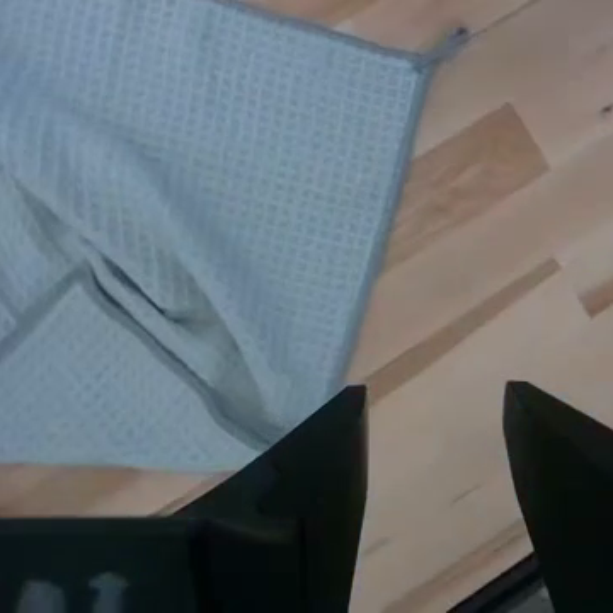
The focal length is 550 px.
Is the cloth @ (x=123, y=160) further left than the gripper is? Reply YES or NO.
YES
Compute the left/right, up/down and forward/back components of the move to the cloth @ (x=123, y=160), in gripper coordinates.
left 14.9 cm / up 3.1 cm / forward 20.5 cm
